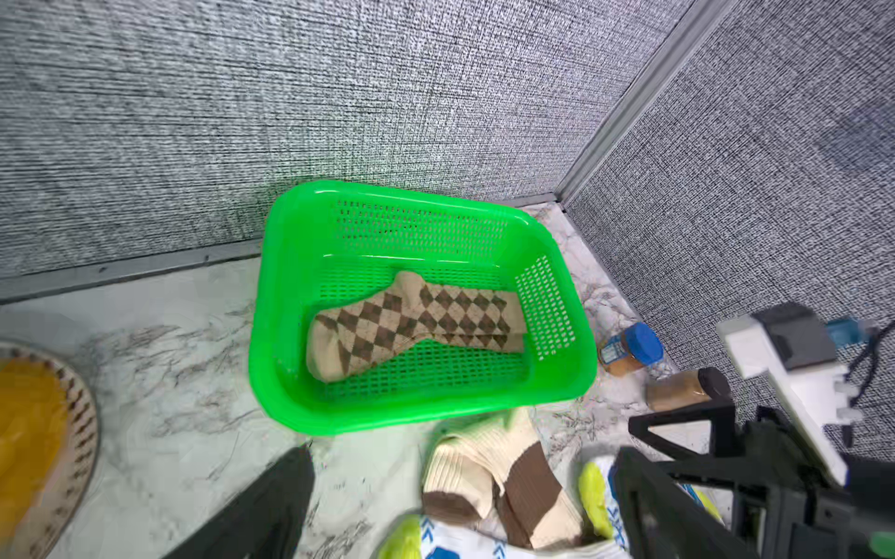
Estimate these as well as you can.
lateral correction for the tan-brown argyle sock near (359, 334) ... left
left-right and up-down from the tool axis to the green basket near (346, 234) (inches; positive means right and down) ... [-5.7, 1.6]
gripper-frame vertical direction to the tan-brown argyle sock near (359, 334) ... down
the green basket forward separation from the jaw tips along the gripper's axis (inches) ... 13.1
